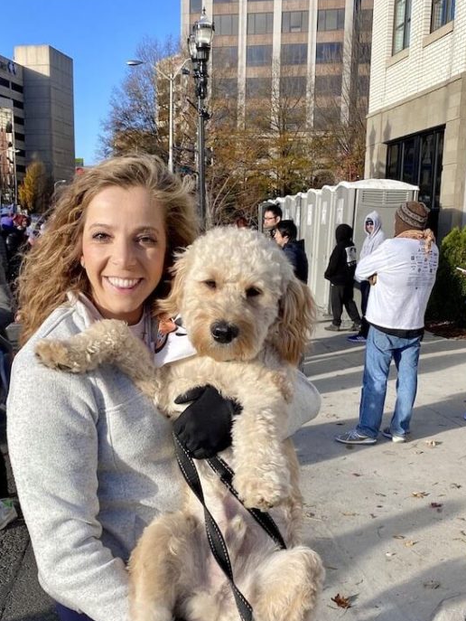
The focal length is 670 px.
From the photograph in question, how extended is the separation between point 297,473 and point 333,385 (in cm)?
658

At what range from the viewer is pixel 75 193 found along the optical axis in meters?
2.09

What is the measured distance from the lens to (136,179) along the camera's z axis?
2.04 m

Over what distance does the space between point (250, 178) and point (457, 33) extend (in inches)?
1010

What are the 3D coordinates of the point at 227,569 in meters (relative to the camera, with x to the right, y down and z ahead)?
(-0.02, 0.70, 1.76)

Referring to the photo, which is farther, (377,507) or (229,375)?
(377,507)

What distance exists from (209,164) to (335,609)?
34.5 m

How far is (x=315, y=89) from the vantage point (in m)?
52.7

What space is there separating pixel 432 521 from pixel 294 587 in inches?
135

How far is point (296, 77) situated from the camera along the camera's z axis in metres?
63.1

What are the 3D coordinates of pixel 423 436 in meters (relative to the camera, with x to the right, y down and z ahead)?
(1.90, 1.26, 6.72)

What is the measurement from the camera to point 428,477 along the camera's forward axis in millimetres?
5610

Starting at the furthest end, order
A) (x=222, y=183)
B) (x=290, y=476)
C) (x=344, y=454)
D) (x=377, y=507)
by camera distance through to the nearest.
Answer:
(x=222, y=183)
(x=344, y=454)
(x=377, y=507)
(x=290, y=476)

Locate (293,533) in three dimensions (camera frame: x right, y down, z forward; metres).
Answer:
(0.18, 0.68, 2.01)

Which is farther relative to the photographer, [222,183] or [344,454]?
[222,183]

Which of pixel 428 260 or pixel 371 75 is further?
pixel 371 75

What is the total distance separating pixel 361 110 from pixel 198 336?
4132 cm

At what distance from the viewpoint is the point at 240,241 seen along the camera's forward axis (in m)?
2.24

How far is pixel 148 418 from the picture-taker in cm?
185

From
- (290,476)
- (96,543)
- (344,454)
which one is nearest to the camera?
(96,543)

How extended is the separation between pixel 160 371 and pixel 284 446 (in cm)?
45

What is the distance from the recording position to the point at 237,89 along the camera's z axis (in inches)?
2112

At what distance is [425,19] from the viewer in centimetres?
1574
